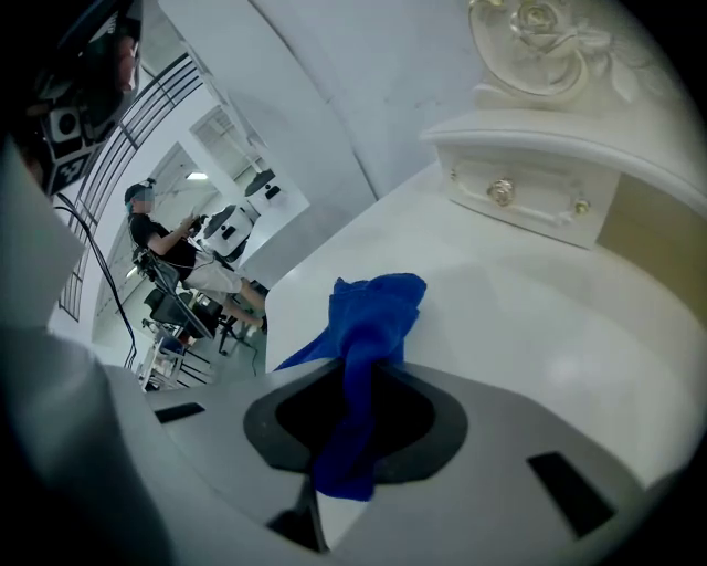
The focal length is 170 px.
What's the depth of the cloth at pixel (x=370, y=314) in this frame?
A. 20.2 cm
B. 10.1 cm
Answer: B
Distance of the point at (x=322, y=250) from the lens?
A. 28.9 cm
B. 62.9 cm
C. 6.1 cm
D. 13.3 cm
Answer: A
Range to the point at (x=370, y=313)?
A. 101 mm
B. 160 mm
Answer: A
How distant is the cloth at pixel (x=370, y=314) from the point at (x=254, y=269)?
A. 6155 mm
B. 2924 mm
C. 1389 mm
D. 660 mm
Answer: D
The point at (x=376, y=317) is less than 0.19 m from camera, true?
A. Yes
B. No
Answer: A
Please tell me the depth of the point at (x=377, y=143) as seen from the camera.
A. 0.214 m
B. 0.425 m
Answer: B
